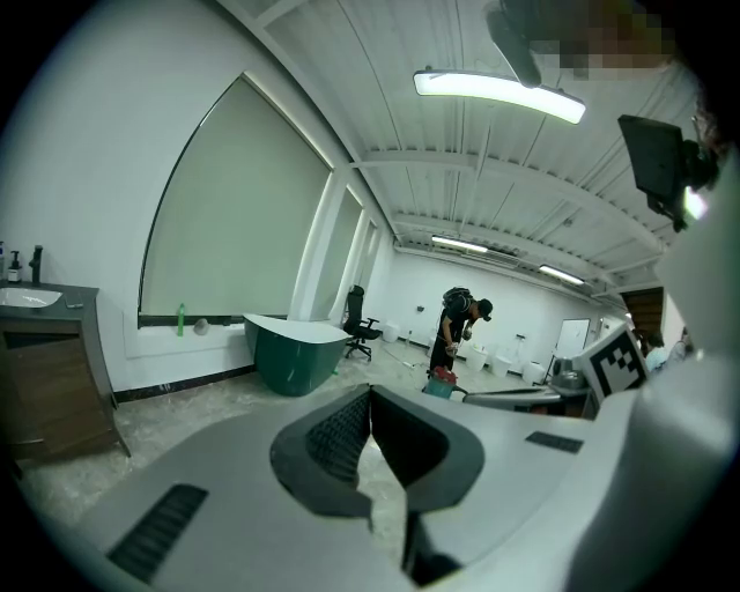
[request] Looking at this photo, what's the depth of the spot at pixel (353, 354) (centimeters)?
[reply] Roughly 300.7 centimeters.
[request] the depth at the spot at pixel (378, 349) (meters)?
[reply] Roughly 3.628 meters.
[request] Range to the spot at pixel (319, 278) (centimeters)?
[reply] Roughly 251.2 centimeters.
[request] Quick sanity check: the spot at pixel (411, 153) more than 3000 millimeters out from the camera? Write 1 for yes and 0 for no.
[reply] 0
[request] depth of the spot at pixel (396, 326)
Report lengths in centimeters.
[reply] Roughly 448.7 centimeters.
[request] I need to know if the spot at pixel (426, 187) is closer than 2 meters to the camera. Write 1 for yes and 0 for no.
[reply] 0
